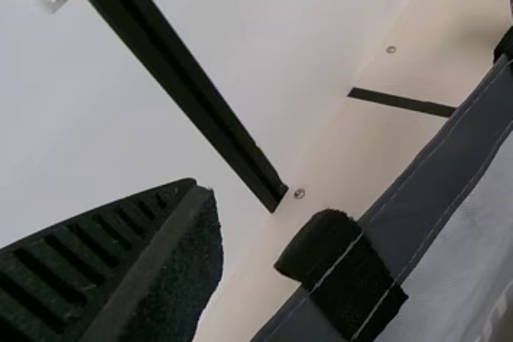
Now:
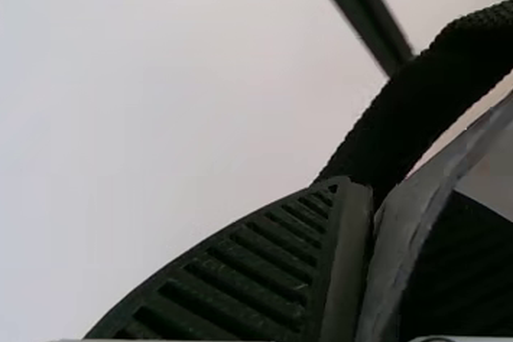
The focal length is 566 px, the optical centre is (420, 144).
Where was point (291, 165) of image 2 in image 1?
hidden
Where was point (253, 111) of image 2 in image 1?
[98, 203]
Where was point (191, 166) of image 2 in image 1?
hidden
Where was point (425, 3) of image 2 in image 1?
[264, 101]
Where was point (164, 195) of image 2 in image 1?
hidden
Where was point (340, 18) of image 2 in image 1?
[182, 115]
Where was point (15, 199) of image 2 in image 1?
out of view
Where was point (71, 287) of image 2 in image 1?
out of view
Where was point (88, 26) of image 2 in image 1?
out of view
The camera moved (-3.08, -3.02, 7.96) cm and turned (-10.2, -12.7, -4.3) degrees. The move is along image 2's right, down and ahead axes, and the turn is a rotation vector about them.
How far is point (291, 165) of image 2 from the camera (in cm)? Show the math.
Same point in image 1: hidden, so can't triangulate
Depth ≈ 50.1 cm
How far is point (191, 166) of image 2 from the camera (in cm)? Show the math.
Same point in image 1: hidden, so can't triangulate
Depth ≈ 42.2 cm
